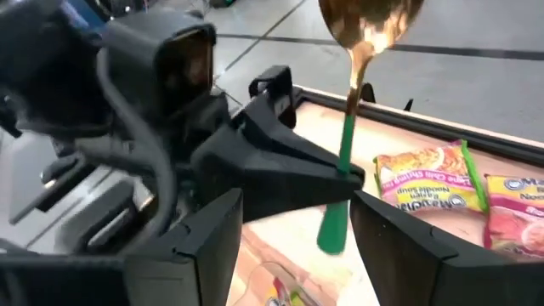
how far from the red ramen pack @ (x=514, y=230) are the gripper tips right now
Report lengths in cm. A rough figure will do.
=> Right now, the red ramen pack @ (x=514, y=230) is 36cm from the gripper tips.
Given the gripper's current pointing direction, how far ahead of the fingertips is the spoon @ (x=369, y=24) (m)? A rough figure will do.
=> The axial distance from the jaws to the spoon @ (x=369, y=24) is 0.02m.
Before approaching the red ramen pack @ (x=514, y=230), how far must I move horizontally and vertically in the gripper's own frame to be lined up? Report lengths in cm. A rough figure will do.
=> The sideways and vertical offset from the gripper's axis to the red ramen pack @ (x=514, y=230) is 28cm right and 14cm down.
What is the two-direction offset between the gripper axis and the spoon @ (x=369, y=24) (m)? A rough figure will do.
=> The alignment correction needed for the spoon @ (x=369, y=24) in the gripper frame is 0.03m right and 0.07m up.
